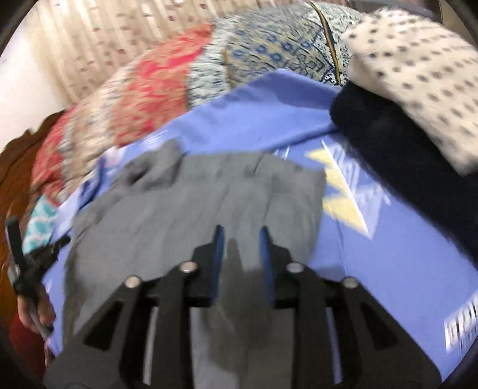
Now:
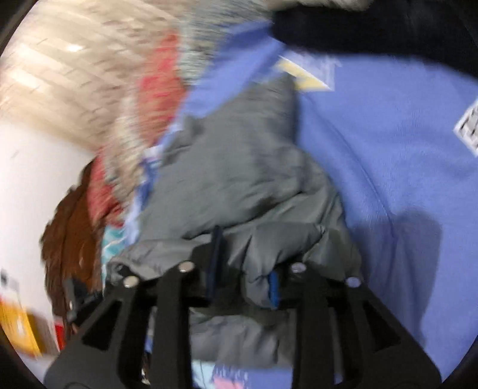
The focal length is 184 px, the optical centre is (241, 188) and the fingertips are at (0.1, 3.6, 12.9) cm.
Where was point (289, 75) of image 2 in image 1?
[324, 174]
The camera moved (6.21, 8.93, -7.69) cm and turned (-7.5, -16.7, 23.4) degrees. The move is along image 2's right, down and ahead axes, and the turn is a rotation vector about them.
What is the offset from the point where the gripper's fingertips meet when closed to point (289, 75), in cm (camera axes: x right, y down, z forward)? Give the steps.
Same point in image 1: (324, 174)
Lens distortion: large, but it has little effect on this depth
Without the rotation = (324, 174) rotated by (7.5, 16.7, -23.4) degrees = (382, 92)
Disparity in x = 382 - 289 = 93 px
Pixels from centre = 382 - 241 = 141 px
Depth = (focal length * move right - pixels from centre * move ahead) / disparity = (184 * 6.21 - 141 * (-7.69)) / 93 = (1142.64 - (-1084.29)) / 93 = 2226.93 / 93 = 23.9 cm
Right of the camera: about 7.5 cm
Down from the camera: about -17.7 cm
Offset = (right, down, depth) - fingertips = (7.5, -17.7, 23.9) - (0.1, 3.6, 12.9) = (7.4, -21.3, 11.0) cm
Between the fingers? no
